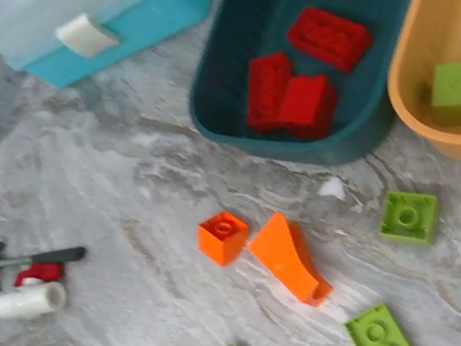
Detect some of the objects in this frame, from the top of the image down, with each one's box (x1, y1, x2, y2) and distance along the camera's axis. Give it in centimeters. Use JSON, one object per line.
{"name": "red plastic part", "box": [288, 6, 372, 72], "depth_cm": 37.5}
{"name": "red plastic part", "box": [248, 52, 293, 133], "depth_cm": 40.1}
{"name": "red plastic part", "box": [278, 75, 338, 139], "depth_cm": 36.1}
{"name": "green toy brick", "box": [380, 191, 438, 245], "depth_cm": 31.6}
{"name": "orange toy brick", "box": [198, 211, 249, 265], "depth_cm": 39.1}
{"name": "orange toy brick", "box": [249, 212, 332, 306], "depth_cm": 34.5}
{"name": "red plastic part", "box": [14, 263, 63, 287], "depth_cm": 51.8}

